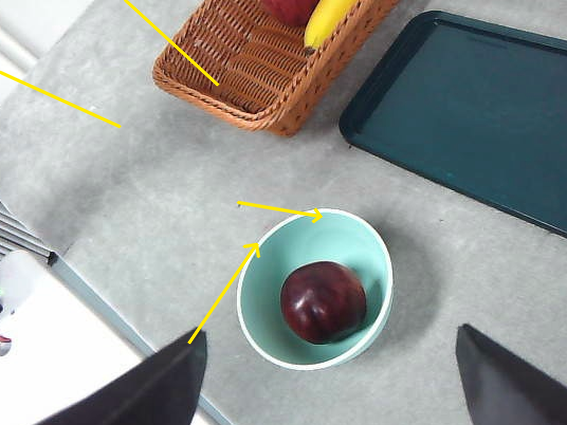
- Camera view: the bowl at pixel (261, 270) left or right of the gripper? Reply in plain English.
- Left, I think.
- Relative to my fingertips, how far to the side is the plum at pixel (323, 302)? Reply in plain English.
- Something like 0.6 centimetres to the left.
